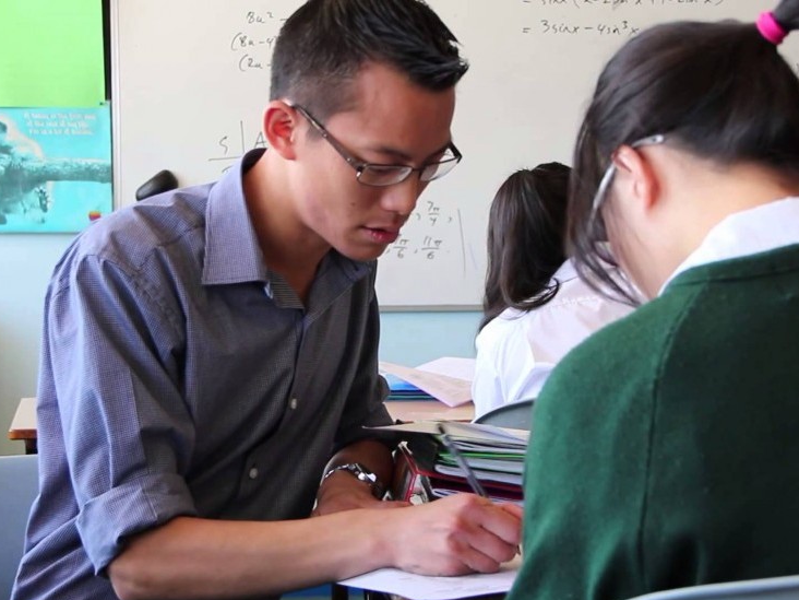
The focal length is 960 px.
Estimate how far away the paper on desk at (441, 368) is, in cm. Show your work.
Edge pixels: (416, 366), (472, 379)
Physical size: about 16.4 cm
Size in the image = sqrt((472 - 416)^2 + (379 - 366)^2) = 57 px
Depth = focal length * physical size / size in the image = 960 * 16.4 / 57 = 276.2 cm
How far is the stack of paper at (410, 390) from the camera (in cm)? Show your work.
Edge pixels: (386, 397), (433, 397)
Physical size: about 12.1 cm
Size in the image = 433 - 386 = 47 px
Depth = focal length * physical size / size in the image = 960 * 12.1 / 47 = 247.1 cm
